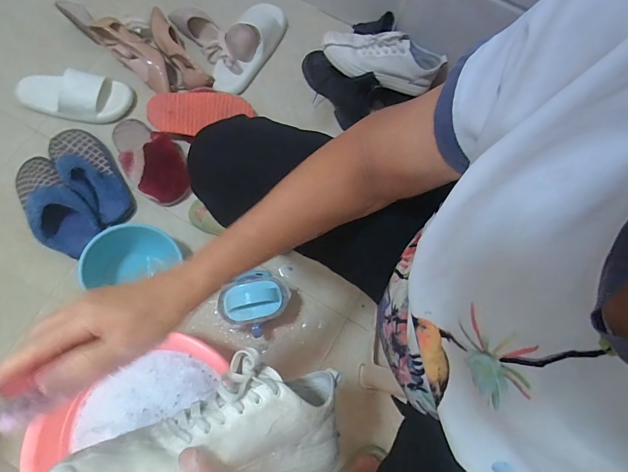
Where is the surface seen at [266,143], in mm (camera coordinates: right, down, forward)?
(-56, -111, 439)

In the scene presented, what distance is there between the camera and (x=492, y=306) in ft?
0.79

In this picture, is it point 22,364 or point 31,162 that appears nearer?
point 22,364

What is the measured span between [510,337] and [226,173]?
0.34 metres

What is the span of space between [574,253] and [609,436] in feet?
0.33

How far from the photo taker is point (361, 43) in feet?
2.69

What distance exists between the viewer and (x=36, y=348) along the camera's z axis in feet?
0.85

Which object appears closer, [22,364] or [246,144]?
[22,364]

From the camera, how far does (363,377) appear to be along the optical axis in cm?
78.6

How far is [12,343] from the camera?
78.5 centimetres

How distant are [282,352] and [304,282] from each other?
0.16 metres

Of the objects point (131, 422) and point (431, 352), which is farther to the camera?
point (131, 422)

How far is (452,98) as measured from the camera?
10.35 inches

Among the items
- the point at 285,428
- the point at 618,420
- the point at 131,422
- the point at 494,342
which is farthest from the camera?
the point at 131,422

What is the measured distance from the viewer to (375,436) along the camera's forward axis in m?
0.77

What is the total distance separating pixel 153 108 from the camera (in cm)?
87.7

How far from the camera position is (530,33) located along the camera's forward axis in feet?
0.66

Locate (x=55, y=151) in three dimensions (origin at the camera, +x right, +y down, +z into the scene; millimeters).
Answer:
(-613, -199, 870)

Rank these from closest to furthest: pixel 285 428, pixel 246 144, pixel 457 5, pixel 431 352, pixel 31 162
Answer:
pixel 431 352 → pixel 285 428 → pixel 246 144 → pixel 457 5 → pixel 31 162

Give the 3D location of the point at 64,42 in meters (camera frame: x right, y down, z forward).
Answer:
(-0.704, -0.544, 1.034)

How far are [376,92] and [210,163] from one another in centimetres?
56.5

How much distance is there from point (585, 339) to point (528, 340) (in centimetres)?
3.0

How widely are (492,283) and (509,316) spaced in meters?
0.02
